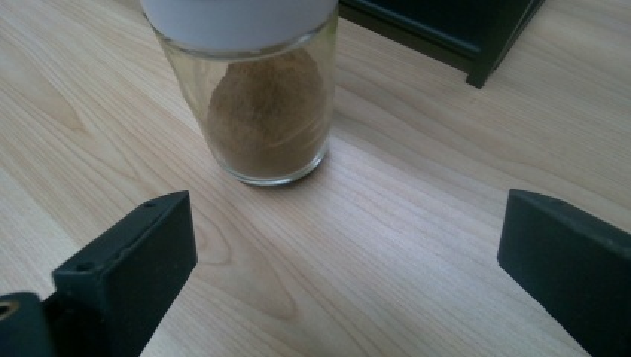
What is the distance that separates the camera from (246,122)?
9.2cm

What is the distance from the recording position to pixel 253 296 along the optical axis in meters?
0.105

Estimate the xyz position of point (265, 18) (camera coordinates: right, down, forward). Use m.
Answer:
(-0.011, -0.034, 0.069)

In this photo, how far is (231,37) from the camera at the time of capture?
0.071m

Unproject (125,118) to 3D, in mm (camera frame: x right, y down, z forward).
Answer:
(-84, -27, 143)

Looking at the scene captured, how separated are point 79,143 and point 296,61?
11.1cm

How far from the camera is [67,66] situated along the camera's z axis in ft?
0.525

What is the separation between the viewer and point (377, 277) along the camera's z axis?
4.23 inches

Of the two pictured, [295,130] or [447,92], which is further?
[447,92]

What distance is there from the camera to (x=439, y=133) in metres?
0.136

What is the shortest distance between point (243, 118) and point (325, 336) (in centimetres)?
7.0

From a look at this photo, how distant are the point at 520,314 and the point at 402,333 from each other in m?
0.038

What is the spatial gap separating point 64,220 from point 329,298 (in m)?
0.102

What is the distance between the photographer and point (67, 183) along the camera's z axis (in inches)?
5.01

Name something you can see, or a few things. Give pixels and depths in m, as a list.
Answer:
- jar (264,112): 0.089 m

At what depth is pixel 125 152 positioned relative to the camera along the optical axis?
0.134 meters

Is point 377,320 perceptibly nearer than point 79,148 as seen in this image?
Yes

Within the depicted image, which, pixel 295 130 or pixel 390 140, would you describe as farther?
pixel 390 140
